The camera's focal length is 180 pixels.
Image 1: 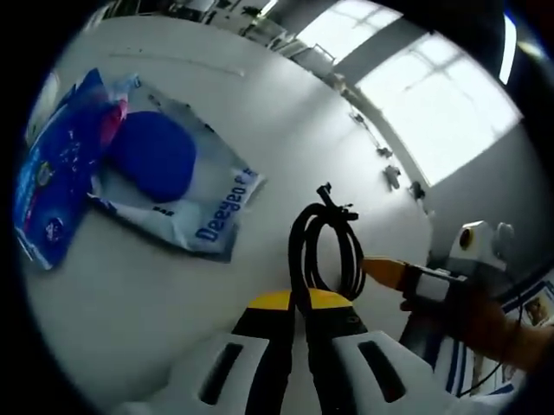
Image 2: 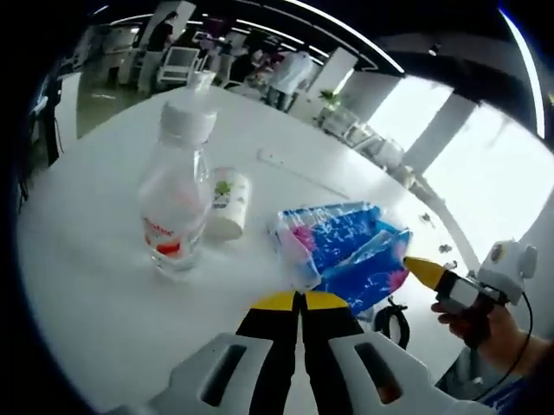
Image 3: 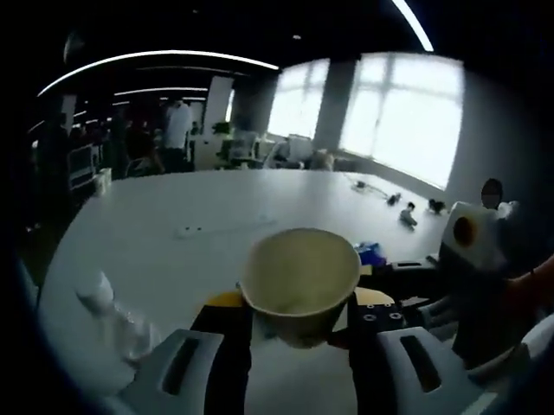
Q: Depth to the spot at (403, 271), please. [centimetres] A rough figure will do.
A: roughly 15 cm
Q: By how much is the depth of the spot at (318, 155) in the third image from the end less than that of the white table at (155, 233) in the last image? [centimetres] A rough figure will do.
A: 5 cm
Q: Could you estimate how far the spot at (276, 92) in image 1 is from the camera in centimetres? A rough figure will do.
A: roughly 35 cm
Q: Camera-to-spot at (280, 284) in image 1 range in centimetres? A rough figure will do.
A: roughly 15 cm
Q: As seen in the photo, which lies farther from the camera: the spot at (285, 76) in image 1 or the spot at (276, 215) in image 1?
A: the spot at (285, 76) in image 1
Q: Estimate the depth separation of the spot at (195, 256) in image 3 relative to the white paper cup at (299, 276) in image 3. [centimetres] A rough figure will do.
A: roughly 21 cm
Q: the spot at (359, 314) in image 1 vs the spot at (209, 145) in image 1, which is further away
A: the spot at (359, 314) in image 1
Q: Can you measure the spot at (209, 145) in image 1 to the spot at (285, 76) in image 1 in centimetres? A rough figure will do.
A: roughly 50 cm
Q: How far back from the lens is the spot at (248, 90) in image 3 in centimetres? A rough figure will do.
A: roughly 481 cm
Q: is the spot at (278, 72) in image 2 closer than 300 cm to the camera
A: yes
